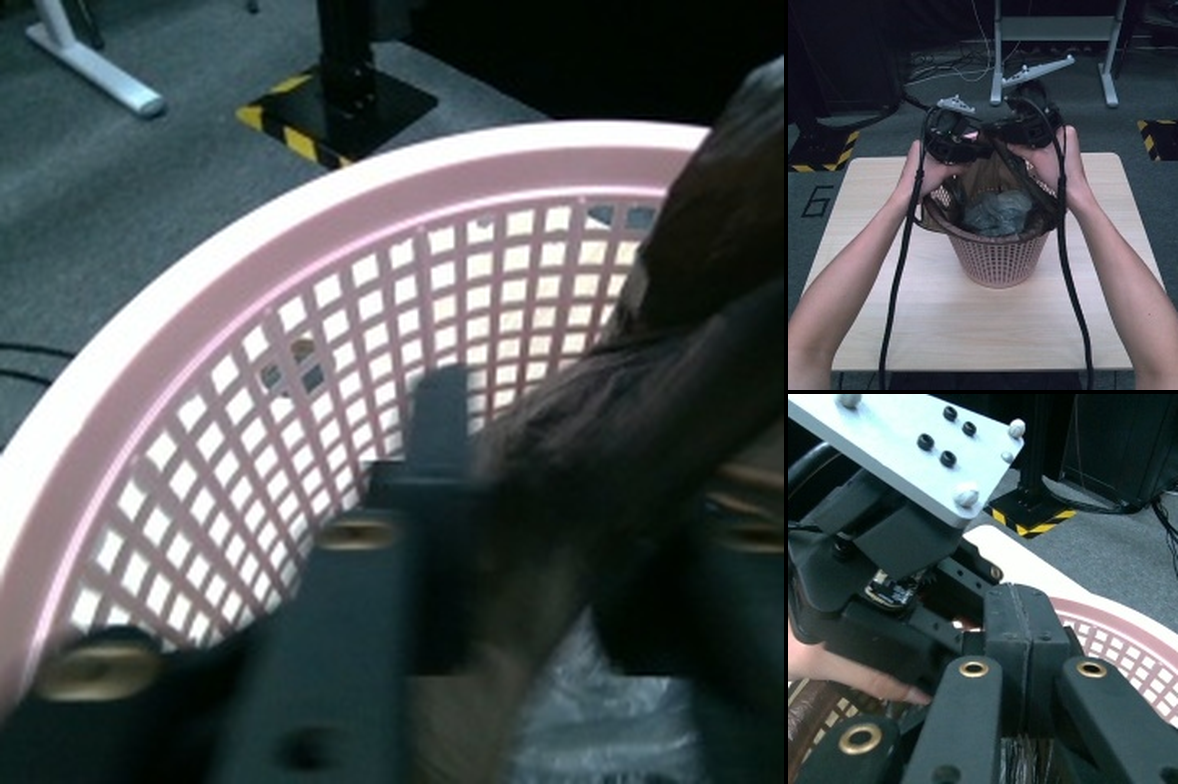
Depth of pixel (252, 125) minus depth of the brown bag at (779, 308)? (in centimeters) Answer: 165.1 cm
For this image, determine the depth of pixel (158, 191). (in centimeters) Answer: 158.0 cm
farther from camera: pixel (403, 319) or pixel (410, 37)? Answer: pixel (410, 37)
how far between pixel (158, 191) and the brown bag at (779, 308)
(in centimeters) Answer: 166.4 cm
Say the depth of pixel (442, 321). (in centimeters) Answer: 21.7 cm
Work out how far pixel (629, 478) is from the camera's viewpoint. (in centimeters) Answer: 7.9 cm
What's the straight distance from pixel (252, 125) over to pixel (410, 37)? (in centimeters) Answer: 49.2 cm
